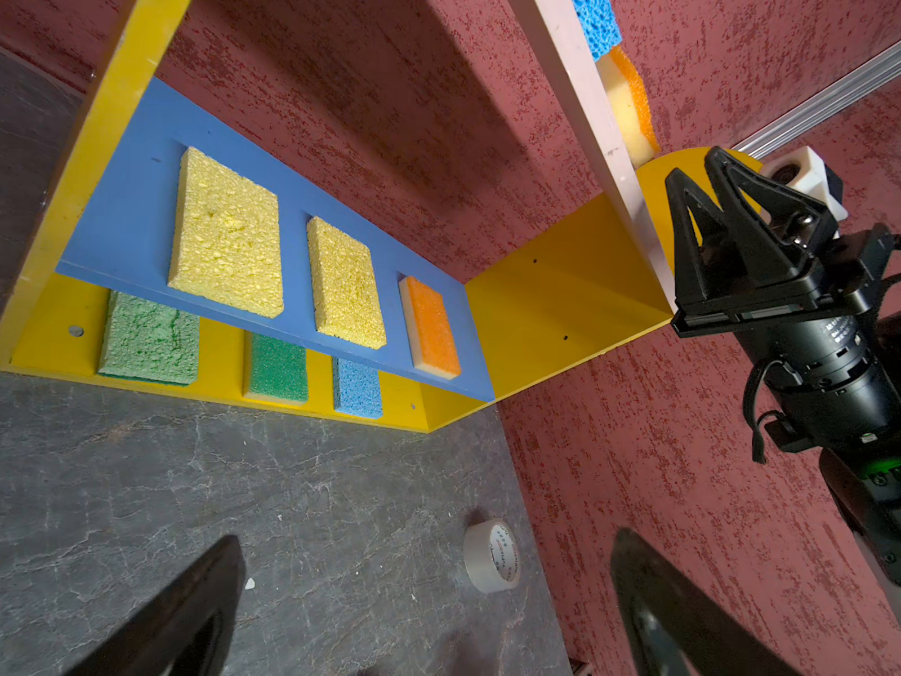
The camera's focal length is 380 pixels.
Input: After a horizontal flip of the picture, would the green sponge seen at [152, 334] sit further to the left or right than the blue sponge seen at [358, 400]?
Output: right
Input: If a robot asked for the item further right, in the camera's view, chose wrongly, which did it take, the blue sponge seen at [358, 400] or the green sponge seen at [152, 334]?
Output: the green sponge
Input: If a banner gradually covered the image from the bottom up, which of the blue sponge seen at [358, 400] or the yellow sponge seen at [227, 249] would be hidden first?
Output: the blue sponge
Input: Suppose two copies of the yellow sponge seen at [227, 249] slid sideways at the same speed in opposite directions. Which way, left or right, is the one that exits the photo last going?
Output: right
